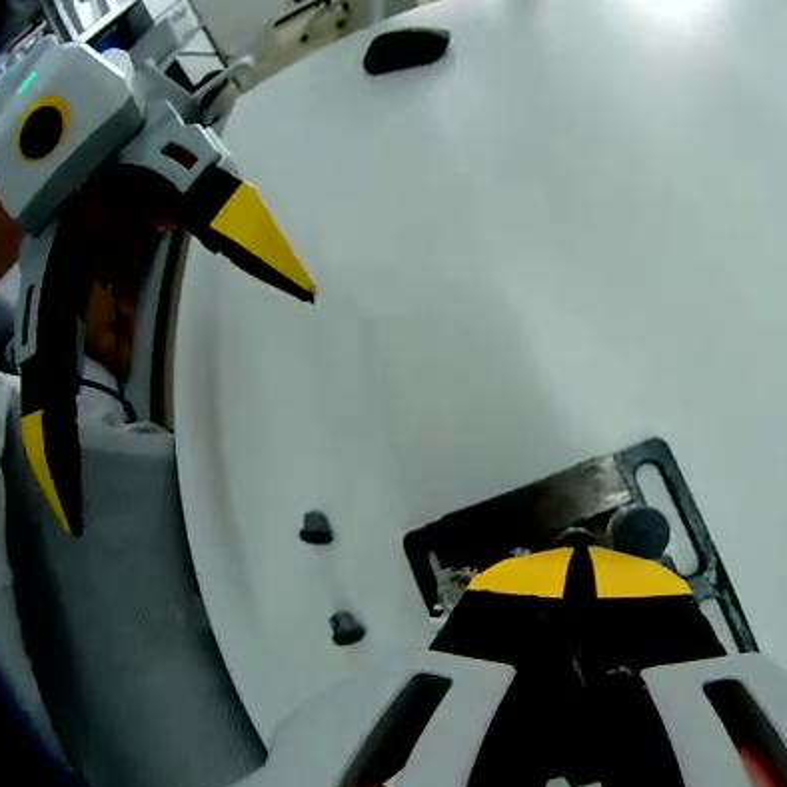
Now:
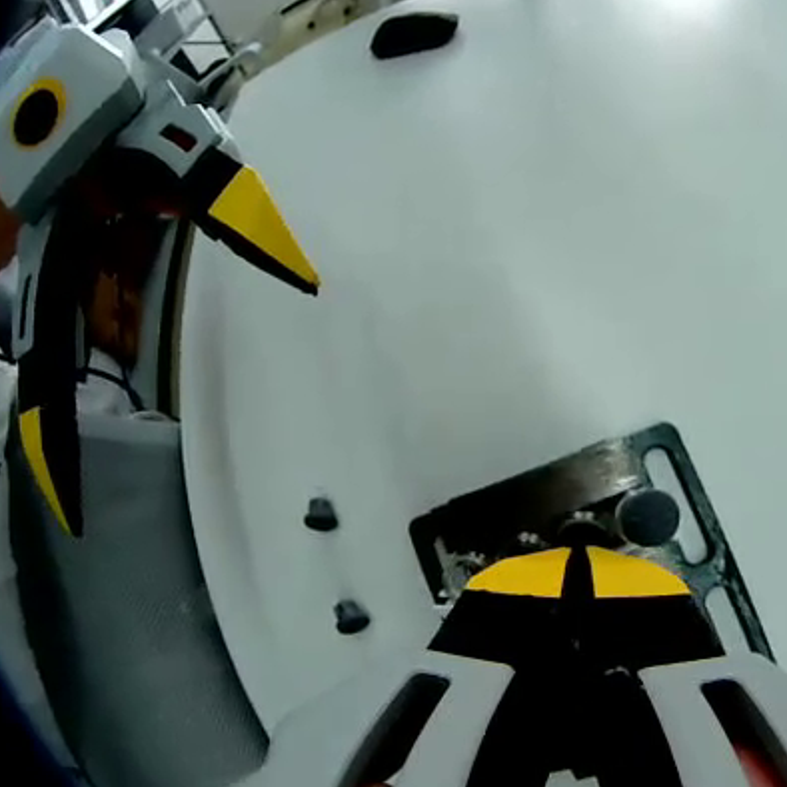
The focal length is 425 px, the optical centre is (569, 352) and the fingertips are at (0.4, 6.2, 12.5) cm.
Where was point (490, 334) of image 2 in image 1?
[483, 349]
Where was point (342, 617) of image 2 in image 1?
[337, 629]
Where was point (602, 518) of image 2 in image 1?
[594, 532]
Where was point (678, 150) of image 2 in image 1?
[669, 165]
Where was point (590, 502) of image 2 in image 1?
[582, 518]
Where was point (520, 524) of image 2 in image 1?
[513, 540]
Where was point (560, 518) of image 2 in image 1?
[553, 533]
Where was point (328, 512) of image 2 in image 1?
[323, 526]
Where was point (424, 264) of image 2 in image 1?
[420, 277]
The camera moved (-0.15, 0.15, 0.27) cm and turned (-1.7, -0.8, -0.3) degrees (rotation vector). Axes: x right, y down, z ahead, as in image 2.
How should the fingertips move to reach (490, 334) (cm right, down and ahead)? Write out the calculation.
Match in image 1: (483, 349)
Lens distortion: small
Corrected for the turn = (483, 349) rotated by (1.7, 0.8, 0.3) degrees = (489, 336)
Parallax in y = 336 - 334 = 2 px, too small to triangulate
Estimated depth ≈ 22.0 cm
Right of the camera = (x - centre x) * depth / focal length = (490 - 569) * 22.0 / 425 = -4.1 cm
Down from the camera = (y - centre y) * depth / focal length = (334 - 352) * 22.0 / 425 = -0.9 cm
From the fingertips = (right, down, depth) - fingertips = (-4.1, -0.9, 22.0) - (0.4, 6.2, 12.5) = (-4.5, -7.1, 9.5) cm
If I closed now, would that point be between the fingertips? no
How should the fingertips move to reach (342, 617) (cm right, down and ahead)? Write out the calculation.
Match in image 1: (337, 629)
Lens distortion: too large to triangulate
Estimated depth ≈ 16.0 cm
Right of the camera ≈ -11.4 cm
Down from the camera ≈ 13.3 cm
From the fingertips = (right, down, depth) - fingertips = (-11.4, 13.3, 16.0) - (0.4, 6.2, 12.5) = (-11.8, 7.1, 3.5) cm
If I closed now, would that point be between the fingertips? no
